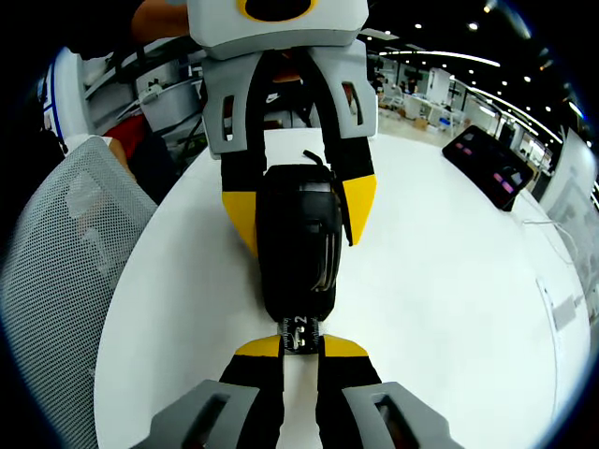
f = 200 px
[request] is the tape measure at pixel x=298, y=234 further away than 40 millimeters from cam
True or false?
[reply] True
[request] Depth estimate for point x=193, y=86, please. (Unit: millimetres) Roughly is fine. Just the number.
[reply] 852
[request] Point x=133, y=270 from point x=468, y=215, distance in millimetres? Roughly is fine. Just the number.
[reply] 445
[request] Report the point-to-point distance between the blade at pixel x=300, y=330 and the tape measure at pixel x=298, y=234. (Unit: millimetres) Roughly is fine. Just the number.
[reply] 68
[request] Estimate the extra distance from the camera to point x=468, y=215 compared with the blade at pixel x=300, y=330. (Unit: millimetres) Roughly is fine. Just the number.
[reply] 97
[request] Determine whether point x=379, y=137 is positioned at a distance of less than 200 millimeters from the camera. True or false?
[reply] False
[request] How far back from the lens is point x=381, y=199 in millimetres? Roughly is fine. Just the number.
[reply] 233
